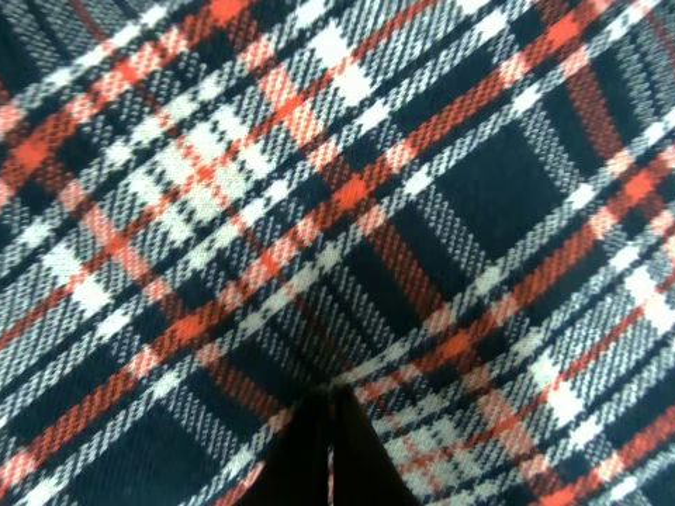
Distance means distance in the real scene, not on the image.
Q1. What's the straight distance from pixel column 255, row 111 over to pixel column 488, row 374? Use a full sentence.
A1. From pixel column 255, row 111 to pixel column 488, row 374 it is 7.1 cm.

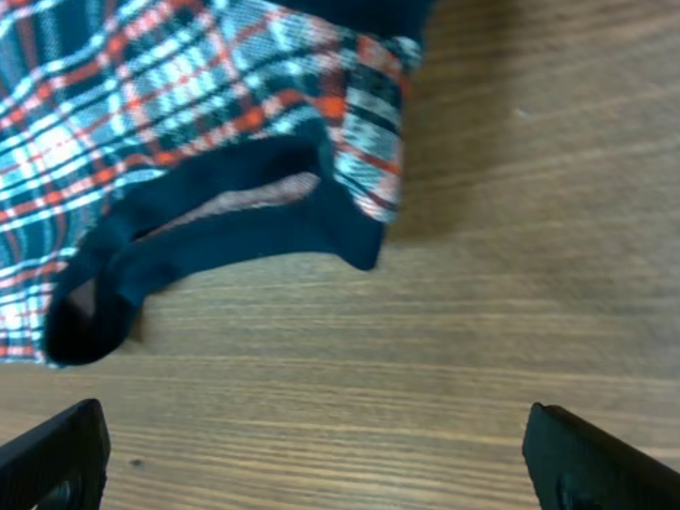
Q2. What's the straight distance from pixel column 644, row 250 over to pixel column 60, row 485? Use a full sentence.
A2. From pixel column 644, row 250 to pixel column 60, row 485 it is 14.2 cm.

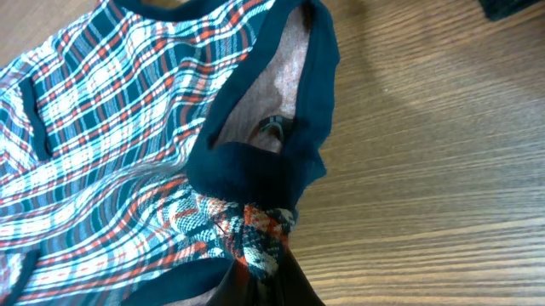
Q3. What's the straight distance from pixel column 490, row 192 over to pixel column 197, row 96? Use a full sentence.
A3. From pixel column 490, row 192 to pixel column 197, row 96 it is 23.2 cm.

